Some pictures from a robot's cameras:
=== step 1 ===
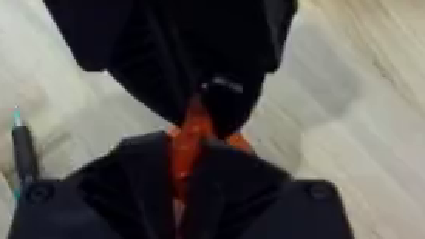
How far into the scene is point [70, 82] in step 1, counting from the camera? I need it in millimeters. 360
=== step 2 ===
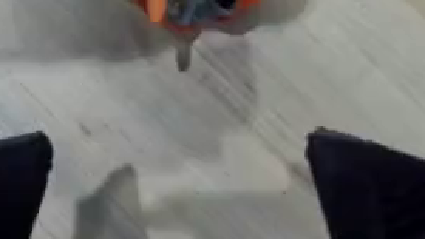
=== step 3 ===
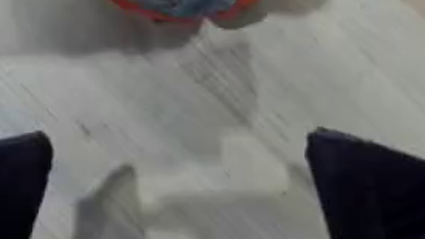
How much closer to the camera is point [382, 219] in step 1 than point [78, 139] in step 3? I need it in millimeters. 56
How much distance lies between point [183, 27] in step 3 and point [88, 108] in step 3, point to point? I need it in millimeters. 83
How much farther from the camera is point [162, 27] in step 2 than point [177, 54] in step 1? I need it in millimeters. 159
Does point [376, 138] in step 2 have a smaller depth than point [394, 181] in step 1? no
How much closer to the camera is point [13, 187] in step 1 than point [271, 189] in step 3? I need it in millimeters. 48
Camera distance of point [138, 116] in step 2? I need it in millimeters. 368
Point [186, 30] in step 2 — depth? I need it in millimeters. 373
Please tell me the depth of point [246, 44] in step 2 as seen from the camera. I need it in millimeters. 375
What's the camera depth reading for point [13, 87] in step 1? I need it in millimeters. 359
